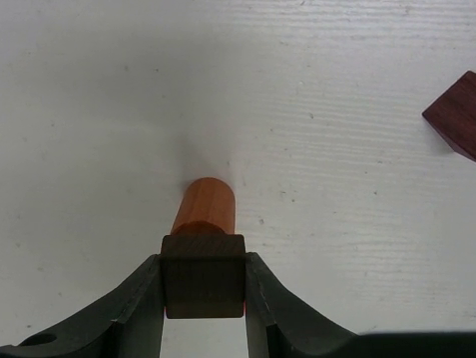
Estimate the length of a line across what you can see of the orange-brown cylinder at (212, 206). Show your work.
Actual size ≈ 2.8 cm
Edge pixels: (180, 206), (235, 206)
Apparent size = 235 − 180 = 55 px
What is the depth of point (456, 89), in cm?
19.2
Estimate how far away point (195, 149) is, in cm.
21.1
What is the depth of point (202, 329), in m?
0.259
